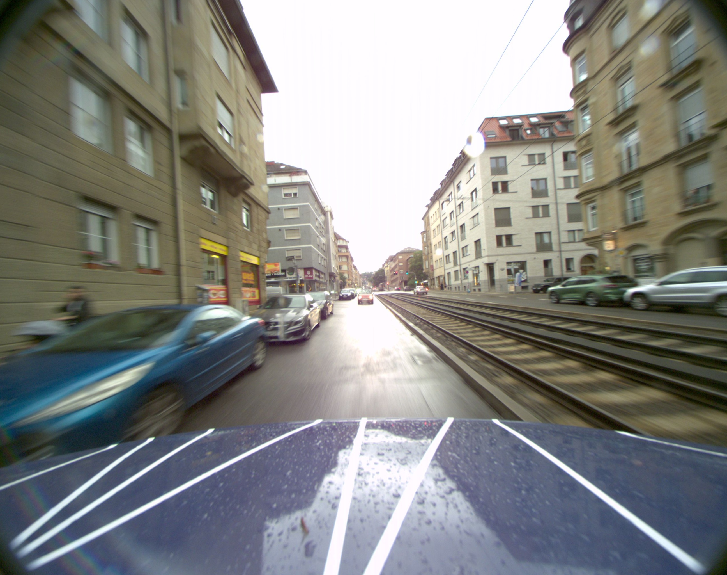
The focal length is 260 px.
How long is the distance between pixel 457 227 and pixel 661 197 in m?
30.3

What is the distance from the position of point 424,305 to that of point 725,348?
15.2 metres

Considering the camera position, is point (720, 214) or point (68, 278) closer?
point (68, 278)

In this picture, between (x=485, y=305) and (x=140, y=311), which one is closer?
(x=140, y=311)

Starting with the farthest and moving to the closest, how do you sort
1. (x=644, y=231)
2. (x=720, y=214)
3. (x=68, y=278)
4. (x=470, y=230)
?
(x=470, y=230)
(x=644, y=231)
(x=720, y=214)
(x=68, y=278)

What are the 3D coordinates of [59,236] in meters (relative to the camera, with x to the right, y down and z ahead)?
(-6.87, -1.20, 5.74)

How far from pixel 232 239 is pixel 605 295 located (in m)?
18.7

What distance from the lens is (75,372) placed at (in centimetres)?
247

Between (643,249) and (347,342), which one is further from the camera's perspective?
(643,249)

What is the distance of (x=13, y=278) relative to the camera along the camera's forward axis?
4.93 metres

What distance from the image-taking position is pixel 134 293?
7.50 metres

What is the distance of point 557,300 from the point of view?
1559cm

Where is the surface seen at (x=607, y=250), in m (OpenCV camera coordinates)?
(15.49, -2.57, 16.29)

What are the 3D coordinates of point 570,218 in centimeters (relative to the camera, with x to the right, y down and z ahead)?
(2669, -934, 3317)

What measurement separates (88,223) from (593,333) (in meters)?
14.2

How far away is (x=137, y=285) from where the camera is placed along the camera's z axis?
7620mm

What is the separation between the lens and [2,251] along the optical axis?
4.80 metres

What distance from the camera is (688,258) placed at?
13.2 metres

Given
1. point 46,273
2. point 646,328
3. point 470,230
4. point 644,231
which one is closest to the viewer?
point 46,273

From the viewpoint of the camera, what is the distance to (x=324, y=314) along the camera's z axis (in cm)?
1280

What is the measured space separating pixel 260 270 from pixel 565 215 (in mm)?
37636

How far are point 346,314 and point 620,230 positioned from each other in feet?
58.8

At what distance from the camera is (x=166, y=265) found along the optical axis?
8.80 metres
